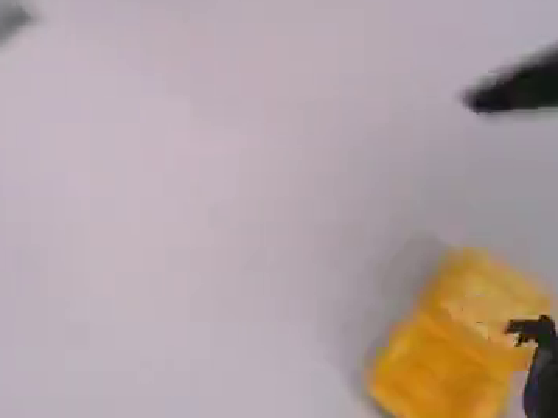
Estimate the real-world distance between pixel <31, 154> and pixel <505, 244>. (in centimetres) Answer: 29.7cm
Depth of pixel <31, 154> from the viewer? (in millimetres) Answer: 389mm
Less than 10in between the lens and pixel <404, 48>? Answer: no
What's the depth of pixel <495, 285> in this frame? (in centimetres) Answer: 30.0cm
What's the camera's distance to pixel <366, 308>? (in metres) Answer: 0.335m
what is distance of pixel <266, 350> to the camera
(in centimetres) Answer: 32.4cm
